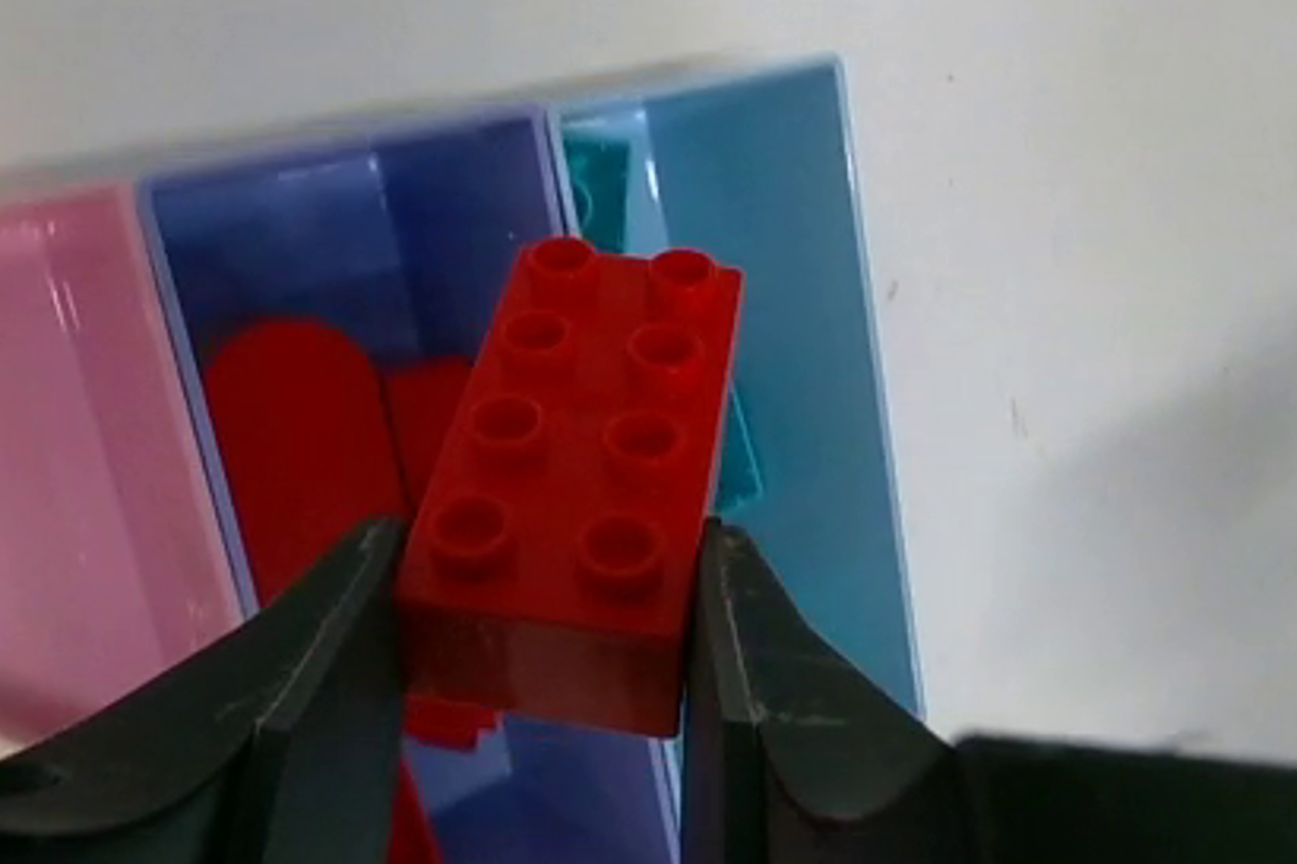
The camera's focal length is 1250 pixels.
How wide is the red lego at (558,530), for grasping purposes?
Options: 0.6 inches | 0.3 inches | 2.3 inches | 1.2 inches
1.2 inches
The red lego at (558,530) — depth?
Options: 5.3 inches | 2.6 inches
5.3 inches
